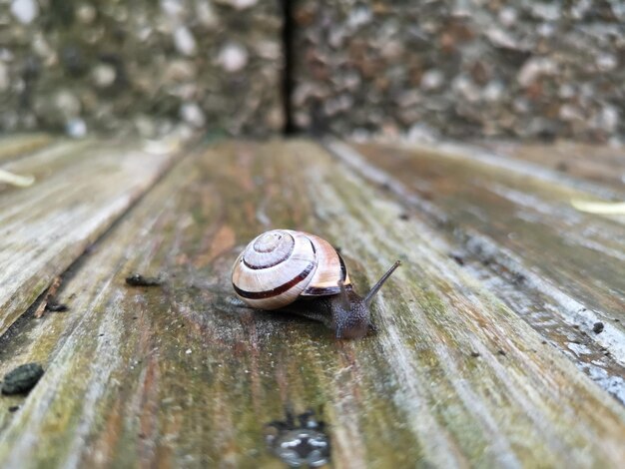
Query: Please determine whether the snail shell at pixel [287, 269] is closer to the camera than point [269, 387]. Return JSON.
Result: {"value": false}
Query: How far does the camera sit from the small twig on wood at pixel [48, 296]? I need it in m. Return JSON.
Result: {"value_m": 0.130}
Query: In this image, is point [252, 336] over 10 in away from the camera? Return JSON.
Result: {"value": false}
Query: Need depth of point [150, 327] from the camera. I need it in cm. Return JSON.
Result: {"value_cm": 12.4}
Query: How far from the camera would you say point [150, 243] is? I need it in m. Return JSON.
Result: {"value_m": 0.154}
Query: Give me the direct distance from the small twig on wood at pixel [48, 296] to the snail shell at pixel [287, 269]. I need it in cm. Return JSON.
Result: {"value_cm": 4.0}
